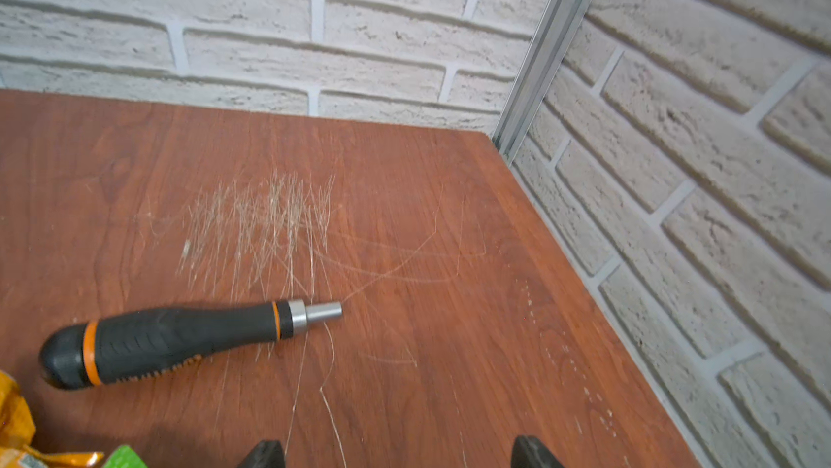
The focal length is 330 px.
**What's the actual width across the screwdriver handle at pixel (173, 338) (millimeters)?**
32 mm

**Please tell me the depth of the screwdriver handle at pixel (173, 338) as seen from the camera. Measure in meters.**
0.17 m

